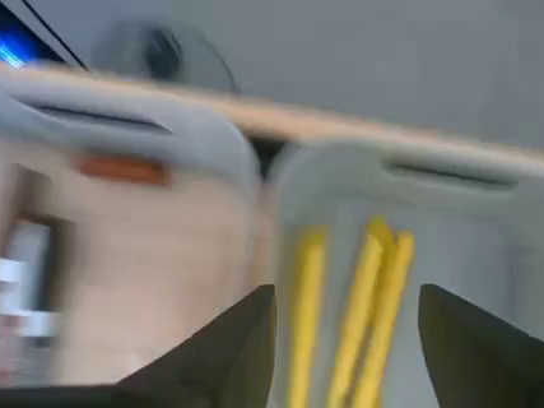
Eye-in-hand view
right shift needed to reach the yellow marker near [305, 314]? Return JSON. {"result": false}
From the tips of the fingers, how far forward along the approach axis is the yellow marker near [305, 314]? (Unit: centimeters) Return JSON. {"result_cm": 8.9}
